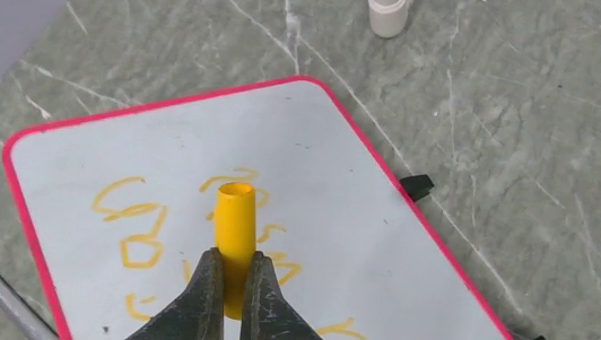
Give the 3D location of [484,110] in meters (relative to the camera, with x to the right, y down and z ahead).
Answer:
(0.163, -0.052, 0.453)

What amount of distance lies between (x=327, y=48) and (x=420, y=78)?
0.098 m

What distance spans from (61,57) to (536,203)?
0.524 metres

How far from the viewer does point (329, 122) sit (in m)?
0.435

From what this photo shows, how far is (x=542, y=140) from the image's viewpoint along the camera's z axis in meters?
0.434

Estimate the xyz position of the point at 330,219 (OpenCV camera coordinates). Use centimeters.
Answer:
(2.2, 3.8, 37.1)

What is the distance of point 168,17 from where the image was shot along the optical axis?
557 millimetres

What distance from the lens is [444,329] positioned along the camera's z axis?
34.2 centimetres

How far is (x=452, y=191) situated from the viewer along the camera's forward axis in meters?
0.430

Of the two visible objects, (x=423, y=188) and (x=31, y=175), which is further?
(x=423, y=188)

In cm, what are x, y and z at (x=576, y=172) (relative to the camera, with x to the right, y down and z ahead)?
(22.7, 0.3, 41.9)

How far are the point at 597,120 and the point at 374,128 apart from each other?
0.605 ft

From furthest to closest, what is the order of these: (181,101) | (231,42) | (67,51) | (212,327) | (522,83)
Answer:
(67,51) > (231,42) > (522,83) > (181,101) > (212,327)

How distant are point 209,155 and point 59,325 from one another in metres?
0.163

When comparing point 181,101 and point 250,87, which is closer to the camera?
point 181,101

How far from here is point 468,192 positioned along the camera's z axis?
0.427 meters

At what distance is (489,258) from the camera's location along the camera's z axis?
0.404 m

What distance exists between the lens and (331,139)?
423 millimetres

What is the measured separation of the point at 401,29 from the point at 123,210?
1.031ft

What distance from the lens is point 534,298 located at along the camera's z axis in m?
0.387

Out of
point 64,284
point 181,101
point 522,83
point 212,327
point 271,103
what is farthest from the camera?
point 522,83

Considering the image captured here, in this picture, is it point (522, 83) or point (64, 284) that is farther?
point (522, 83)

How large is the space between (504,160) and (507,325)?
13.8 cm
